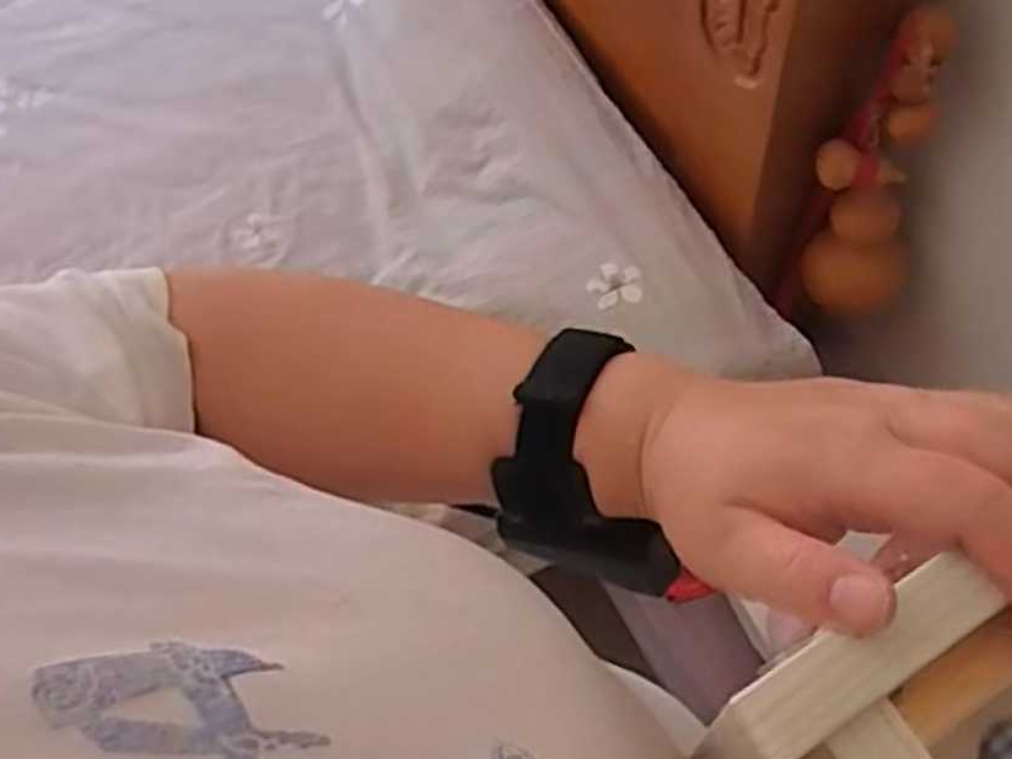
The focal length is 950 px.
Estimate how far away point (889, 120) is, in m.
0.772
